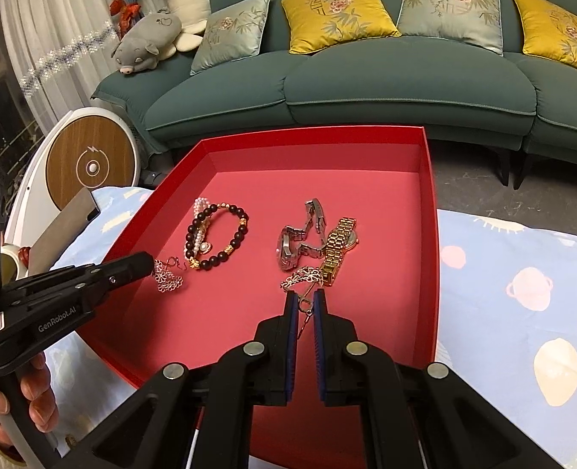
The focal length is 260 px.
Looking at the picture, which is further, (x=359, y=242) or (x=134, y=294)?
(x=134, y=294)

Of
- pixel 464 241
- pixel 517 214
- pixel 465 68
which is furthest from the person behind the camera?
pixel 517 214

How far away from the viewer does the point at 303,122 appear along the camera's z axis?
72.4 cm

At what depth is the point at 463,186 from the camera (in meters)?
0.684

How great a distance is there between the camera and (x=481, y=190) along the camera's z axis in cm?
65.1

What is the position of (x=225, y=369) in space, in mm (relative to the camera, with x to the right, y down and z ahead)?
(-18, 39, 67)

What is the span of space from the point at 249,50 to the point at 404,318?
114.1cm

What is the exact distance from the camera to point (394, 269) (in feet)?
0.549

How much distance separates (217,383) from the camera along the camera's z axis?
0.062 meters

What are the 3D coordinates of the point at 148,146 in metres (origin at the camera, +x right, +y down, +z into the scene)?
(-0.678, -0.417, 1.085)

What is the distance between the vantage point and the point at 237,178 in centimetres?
29.0

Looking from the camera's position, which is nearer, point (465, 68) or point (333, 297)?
point (333, 297)

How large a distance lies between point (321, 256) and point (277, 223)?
56mm

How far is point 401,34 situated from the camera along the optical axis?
0.693m

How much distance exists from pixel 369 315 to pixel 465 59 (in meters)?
0.737

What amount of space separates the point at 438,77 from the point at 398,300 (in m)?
0.602

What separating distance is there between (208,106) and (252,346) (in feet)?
2.904

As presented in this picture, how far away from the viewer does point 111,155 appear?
0.913 m

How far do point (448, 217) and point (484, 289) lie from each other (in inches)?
2.68

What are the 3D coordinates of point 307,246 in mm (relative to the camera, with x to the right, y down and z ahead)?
(14, 9, 190)

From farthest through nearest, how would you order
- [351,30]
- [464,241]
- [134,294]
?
1. [351,30]
2. [134,294]
3. [464,241]

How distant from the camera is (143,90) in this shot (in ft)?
3.072
